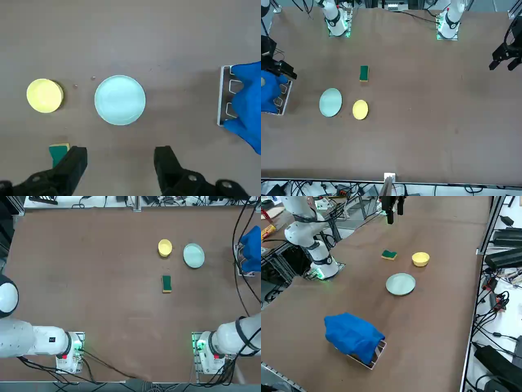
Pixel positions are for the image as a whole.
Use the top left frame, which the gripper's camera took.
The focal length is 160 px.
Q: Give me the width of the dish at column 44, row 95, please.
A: Edge to edge, the dish at column 44, row 95 spans 12.1 centimetres.
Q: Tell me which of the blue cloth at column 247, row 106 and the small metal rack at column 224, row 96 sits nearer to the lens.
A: Weighing the blue cloth at column 247, row 106 against the small metal rack at column 224, row 96 for camera distance, the nearer is the blue cloth.
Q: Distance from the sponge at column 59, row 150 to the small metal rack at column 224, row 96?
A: The vector from the small metal rack at column 224, row 96 to the sponge at column 59, row 150 has a length of 65.0 centimetres.
